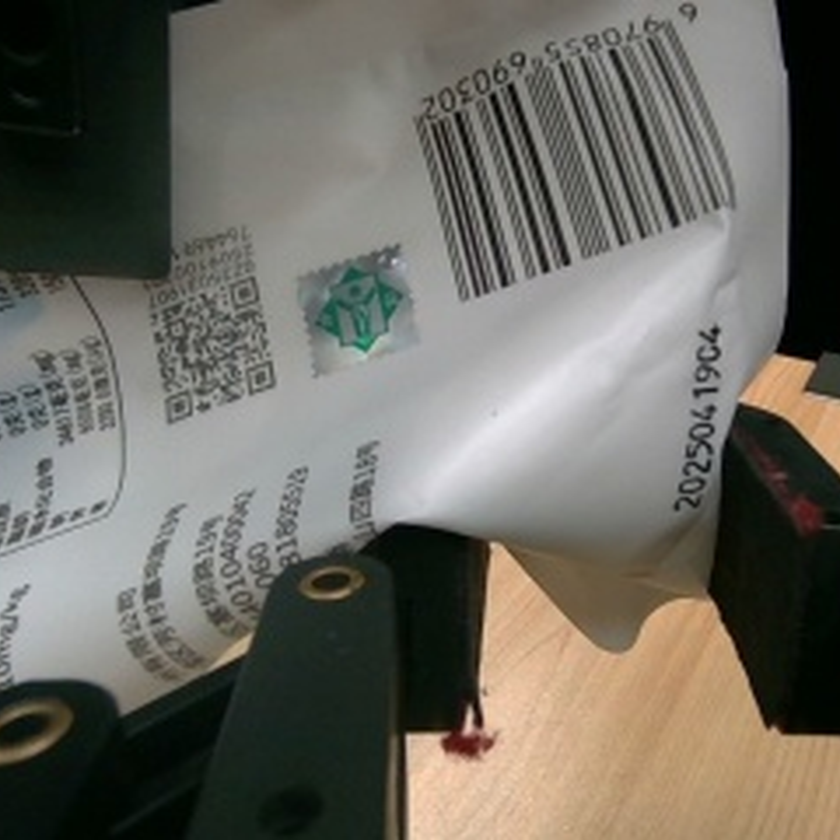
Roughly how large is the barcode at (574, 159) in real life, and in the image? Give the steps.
Real size: about 2.9 cm
Edge pixels: (440, 208), (706, 112)
Size in the image = sqrt((706 - 440)^2 + (208 - 112)^2) = 283 px
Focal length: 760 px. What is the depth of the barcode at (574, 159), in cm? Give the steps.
Depth = focal length * real size / size in the image = 760 * 2.9 / 283 = 7.8 cm
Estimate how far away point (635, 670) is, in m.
0.23
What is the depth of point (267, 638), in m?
0.06
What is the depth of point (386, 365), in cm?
7.8
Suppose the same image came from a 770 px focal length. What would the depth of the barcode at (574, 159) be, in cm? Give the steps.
Depth = focal length * real size / size in the image = 770 * 2.9 / 283 = 7.9 cm
